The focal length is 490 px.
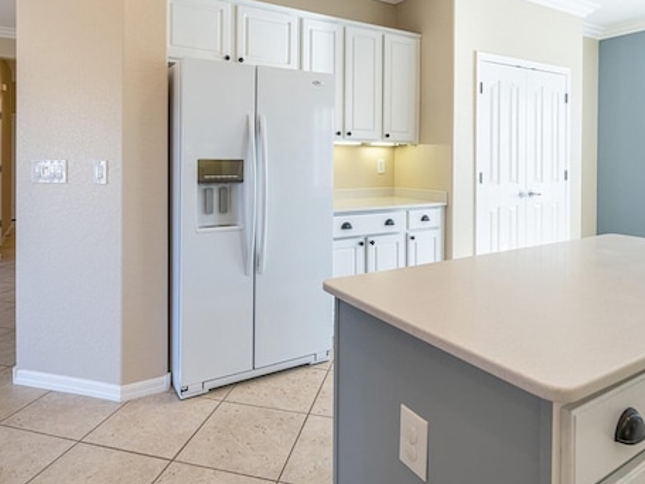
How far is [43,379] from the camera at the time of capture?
2.65 m

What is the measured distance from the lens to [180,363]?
254 centimetres

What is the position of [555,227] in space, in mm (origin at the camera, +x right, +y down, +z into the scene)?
(2067, -136, 4440)

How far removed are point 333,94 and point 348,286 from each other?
1.88 metres

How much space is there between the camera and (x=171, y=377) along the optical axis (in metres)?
2.68

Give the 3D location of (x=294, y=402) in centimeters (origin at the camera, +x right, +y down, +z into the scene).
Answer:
(-14, 81, 254)

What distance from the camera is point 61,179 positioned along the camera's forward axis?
8.18ft

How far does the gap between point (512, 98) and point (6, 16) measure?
16.6 feet

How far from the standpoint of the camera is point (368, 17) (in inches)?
158

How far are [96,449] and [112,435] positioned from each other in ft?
0.37

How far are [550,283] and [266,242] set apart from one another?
1658mm

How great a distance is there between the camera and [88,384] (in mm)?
2567

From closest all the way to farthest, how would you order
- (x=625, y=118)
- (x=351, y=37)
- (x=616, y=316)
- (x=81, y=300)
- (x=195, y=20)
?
(x=616, y=316) → (x=81, y=300) → (x=195, y=20) → (x=351, y=37) → (x=625, y=118)

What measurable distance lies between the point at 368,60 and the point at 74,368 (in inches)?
111

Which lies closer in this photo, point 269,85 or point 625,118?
point 269,85

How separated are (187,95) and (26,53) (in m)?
0.90

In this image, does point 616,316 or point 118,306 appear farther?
point 118,306

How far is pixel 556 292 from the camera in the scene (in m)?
1.23

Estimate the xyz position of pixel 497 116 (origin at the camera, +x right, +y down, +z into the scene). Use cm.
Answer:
(140, -101, 396)

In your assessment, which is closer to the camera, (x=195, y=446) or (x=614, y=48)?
(x=195, y=446)

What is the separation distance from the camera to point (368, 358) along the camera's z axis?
1.18m

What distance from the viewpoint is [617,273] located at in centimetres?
143

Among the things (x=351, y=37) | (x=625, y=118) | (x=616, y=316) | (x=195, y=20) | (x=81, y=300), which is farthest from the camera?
(x=625, y=118)
